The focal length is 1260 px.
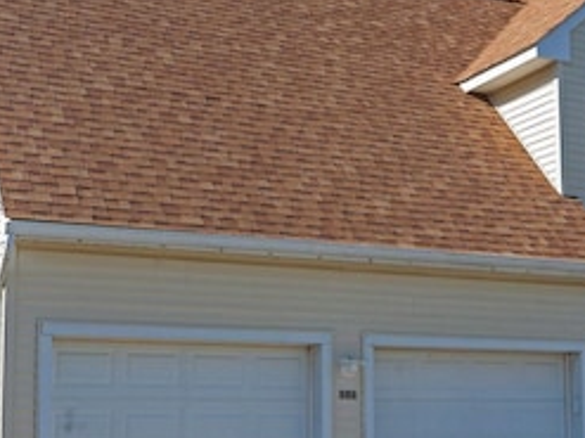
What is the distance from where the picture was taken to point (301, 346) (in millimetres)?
12307

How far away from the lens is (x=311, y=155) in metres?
13.3

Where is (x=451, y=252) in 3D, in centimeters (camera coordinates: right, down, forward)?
(159, 33, 1264)

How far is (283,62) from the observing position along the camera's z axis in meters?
14.8

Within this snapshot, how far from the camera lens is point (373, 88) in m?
15.0

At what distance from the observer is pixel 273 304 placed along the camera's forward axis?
12146mm

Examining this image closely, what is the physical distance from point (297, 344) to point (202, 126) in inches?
97.7

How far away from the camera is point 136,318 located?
38.0 feet

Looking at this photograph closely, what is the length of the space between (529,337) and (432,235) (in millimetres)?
1569

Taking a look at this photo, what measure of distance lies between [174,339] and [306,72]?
4.36m

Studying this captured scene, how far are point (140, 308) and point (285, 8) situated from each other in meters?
5.85

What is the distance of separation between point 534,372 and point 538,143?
3.02 metres

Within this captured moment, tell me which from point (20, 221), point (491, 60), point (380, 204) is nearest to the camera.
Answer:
point (20, 221)

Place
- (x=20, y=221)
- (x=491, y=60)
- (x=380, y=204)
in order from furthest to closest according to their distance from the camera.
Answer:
1. (x=491, y=60)
2. (x=380, y=204)
3. (x=20, y=221)

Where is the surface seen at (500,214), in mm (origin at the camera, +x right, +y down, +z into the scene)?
(2248, -60, 13545)

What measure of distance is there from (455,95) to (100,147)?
17.2 feet

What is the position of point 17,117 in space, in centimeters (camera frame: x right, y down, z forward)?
(-251, -93, 1224)

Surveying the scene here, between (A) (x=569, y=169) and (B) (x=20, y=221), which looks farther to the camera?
(A) (x=569, y=169)

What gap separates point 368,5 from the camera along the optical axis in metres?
17.1

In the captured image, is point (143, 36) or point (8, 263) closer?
point (8, 263)

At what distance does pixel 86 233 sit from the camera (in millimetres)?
11222

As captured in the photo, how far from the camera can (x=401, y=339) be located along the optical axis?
12574 millimetres
